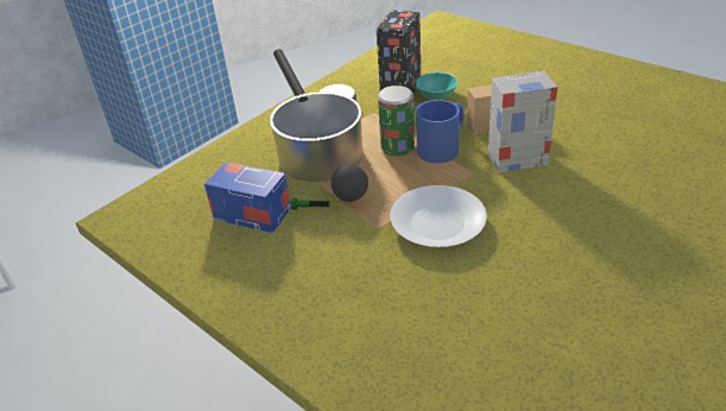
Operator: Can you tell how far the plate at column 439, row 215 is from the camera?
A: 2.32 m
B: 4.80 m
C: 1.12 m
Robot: C
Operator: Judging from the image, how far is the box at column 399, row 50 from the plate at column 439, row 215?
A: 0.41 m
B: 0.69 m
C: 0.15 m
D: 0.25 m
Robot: A
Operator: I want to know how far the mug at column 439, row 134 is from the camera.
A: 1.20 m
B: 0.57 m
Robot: A
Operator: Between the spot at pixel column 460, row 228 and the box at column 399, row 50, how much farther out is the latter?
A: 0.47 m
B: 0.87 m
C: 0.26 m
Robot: C
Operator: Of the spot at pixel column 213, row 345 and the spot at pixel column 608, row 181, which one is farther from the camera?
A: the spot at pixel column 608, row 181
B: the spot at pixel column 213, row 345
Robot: B
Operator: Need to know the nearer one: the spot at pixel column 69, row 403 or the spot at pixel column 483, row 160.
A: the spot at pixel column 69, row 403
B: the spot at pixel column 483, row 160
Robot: B
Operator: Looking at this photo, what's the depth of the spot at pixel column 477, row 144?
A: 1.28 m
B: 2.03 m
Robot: A
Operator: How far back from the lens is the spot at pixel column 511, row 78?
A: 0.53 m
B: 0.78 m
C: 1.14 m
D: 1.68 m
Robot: C
